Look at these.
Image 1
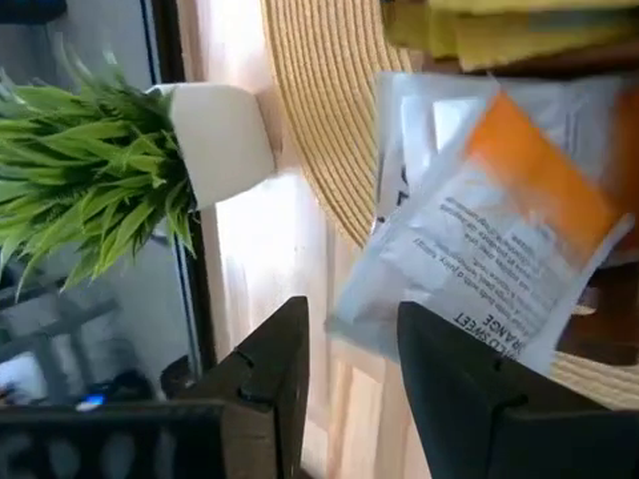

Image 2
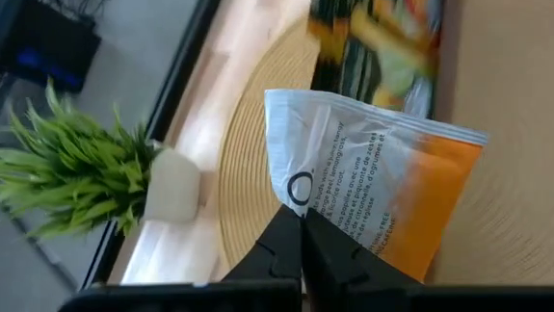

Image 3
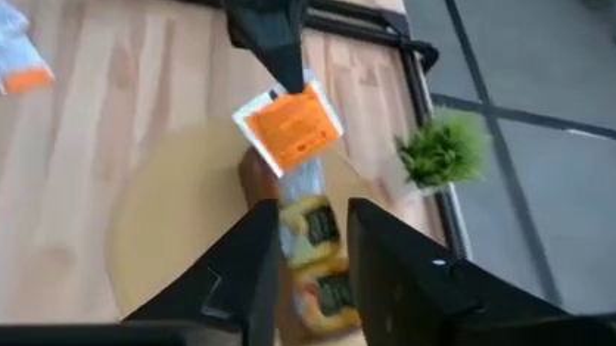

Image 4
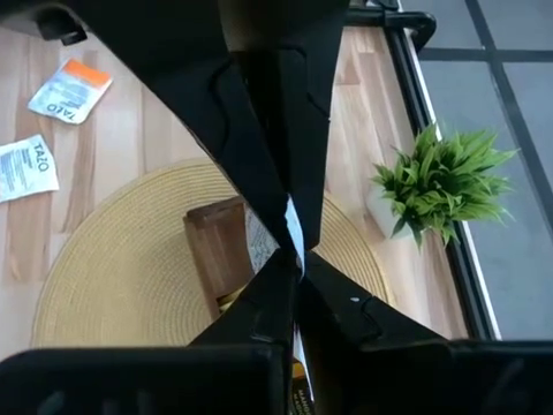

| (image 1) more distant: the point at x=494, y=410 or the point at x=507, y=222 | the point at x=507, y=222 |
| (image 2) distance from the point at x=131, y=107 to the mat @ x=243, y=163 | 74.0 inches |
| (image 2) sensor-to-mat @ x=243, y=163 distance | 11.6 inches |
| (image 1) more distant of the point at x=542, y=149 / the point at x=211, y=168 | the point at x=211, y=168 |
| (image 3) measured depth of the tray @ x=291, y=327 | 21.0 inches |
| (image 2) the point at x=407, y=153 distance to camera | 4.1 inches |
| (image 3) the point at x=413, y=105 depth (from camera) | 32.7 inches |
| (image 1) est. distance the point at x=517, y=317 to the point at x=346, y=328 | 1.8 inches |
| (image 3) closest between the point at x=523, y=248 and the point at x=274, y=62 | the point at x=274, y=62 |
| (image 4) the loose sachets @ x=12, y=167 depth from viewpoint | 15.6 inches |
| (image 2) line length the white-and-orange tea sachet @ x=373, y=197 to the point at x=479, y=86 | 6.4 inches |
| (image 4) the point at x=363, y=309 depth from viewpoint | 2.8 inches |
